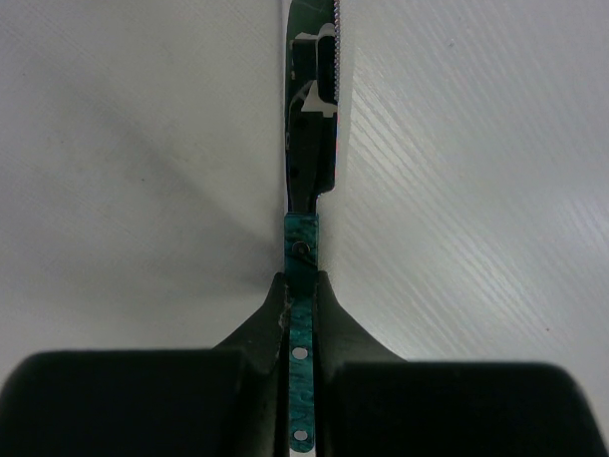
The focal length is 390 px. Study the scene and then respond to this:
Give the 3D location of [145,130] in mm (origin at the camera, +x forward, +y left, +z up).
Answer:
(117, 48, 30)

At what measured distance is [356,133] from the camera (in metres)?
0.134

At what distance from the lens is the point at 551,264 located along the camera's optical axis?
0.597ft

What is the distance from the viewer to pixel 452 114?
0.140 metres

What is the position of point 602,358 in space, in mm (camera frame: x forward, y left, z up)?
(221, -171, -75)

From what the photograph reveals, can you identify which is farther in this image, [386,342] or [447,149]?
[386,342]

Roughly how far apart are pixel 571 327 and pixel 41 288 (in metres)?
0.242

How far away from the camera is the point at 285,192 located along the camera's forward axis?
0.440 feet

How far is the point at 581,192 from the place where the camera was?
6.65 inches

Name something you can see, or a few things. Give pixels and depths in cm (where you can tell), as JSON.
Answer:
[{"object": "teal handle", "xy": [300, 326]}, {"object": "knife", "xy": [308, 137], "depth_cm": 12.3}]

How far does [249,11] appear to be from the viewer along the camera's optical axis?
0.111 m

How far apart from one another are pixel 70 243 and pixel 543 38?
0.176 m

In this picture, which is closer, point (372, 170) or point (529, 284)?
point (372, 170)

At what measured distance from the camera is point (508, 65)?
5.43 inches

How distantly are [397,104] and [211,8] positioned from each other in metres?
0.066

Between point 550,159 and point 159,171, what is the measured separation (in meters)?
0.151

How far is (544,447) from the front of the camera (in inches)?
1.17

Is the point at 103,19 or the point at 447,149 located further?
the point at 447,149
